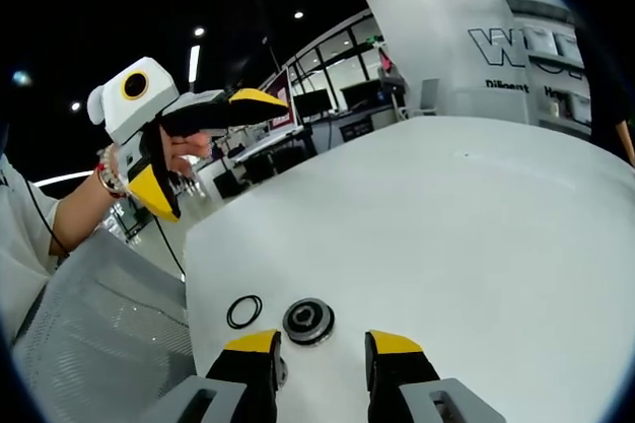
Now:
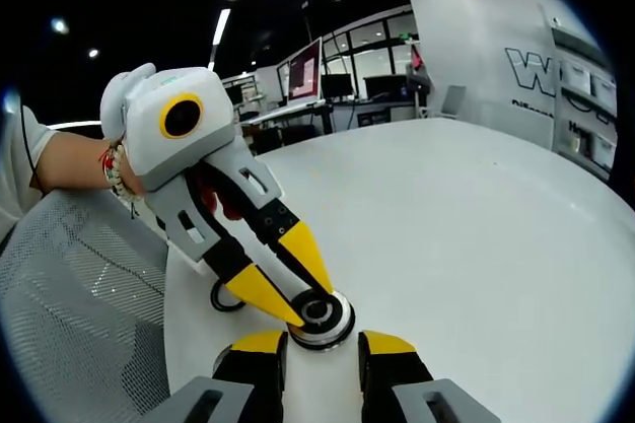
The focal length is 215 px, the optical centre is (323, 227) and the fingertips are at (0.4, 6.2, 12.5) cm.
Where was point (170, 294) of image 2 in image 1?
[194, 323]
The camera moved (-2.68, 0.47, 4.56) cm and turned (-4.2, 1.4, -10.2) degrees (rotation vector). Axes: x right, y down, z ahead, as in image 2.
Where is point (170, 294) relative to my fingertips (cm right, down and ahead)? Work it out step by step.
In image 1: (194, 323)
Lens distortion: too large to triangulate
Depth ~ 17.3 cm
Right of the camera ~ -15.8 cm
Down from the camera ~ 7.0 cm
Offset = (right, down, depth) - fingertips = (-15.8, 7.0, 17.3) - (0.4, 6.2, 12.5) = (-16.2, 0.8, 4.8) cm
Between the fingers? no
